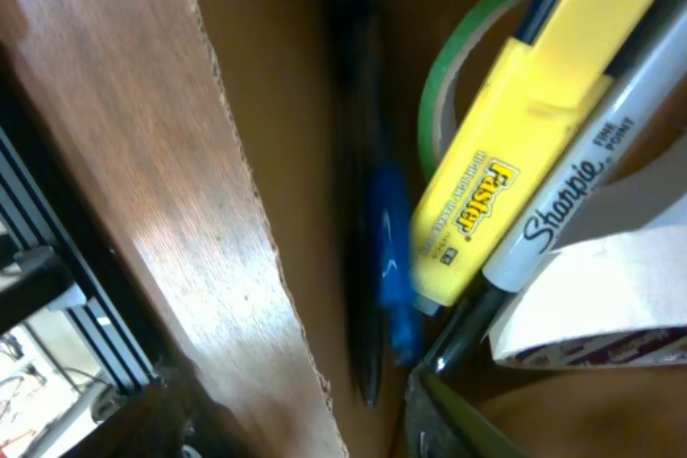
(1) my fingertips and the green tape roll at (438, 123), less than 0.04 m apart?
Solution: No.
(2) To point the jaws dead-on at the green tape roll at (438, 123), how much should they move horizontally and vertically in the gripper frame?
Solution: Right 0.040 m, then up 0.048 m.
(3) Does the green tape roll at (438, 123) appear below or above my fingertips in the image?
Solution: Above.
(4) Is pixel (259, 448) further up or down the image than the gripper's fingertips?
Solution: Down.
